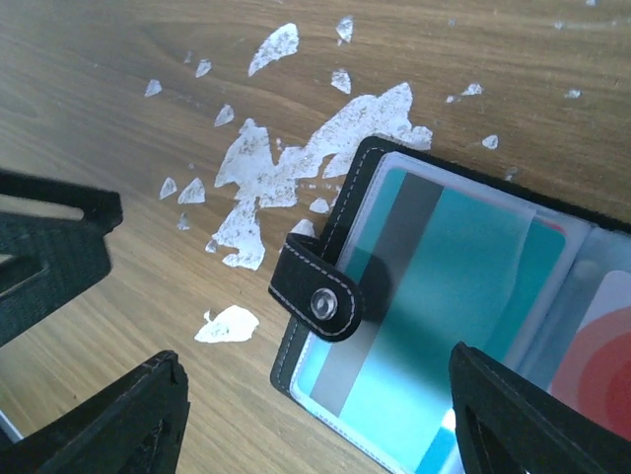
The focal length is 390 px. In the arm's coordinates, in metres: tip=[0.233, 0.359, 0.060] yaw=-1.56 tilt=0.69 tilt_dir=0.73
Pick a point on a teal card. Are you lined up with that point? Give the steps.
Teal card: pixel (444, 286)
Going straight down, the gripper lands at: (370, 342)
Gap right in the image: about 0.023 m
Gap up in the image: about 0.019 m
Image right, in the arm's axes = (cos(yaw), sin(yaw)) = (cos(-1.56), sin(-1.56)) = (0.011, -1.000)
Image up, in the arm's axes = (-sin(yaw), cos(yaw)) = (1.000, 0.011)
Move = gap right * image right + gap up * image up = 0.023 * (0.011, -1.000) + 0.019 * (1.000, 0.011) = (0.019, -0.023) m
New position = tip + move = (0.233, 0.359) + (0.019, -0.023) = (0.252, 0.336) m
Distance to move = sqrt(0.019^2 + (-0.023)^2) = 0.030 m
Lined up (within 0.02 m)? 0.030 >= 0.02, so no
